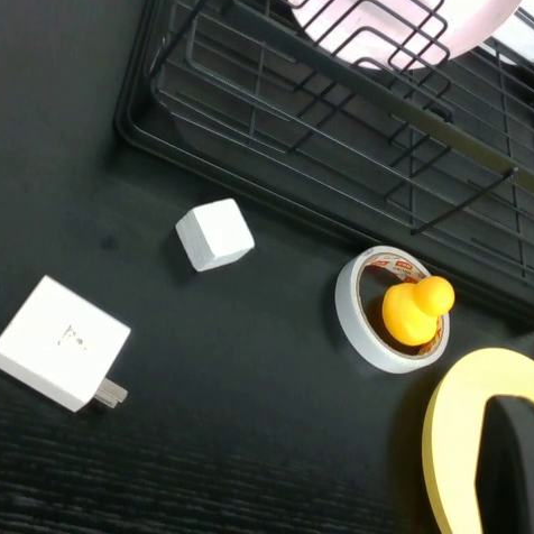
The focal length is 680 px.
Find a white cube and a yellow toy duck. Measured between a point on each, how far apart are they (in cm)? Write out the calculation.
White cube: at (214, 233), depth ≈ 42.4 cm
Yellow toy duck: at (414, 306), depth ≈ 49.1 cm
Offset across the image ≈ 14.7 cm
Depth offset = 49.1 - 42.4 = 6.7 cm
Total distance = sqrt(offset across the image^2 + depth offset^2) = sqrt(14.7^2 + 6.7^2) = 16.2 cm
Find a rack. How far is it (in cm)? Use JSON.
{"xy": [429, 160], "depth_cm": 60.9}
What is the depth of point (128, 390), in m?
0.378
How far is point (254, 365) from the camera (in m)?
0.429
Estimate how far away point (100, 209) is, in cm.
42.0
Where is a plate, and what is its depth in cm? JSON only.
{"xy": [374, 31], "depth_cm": 56.2}
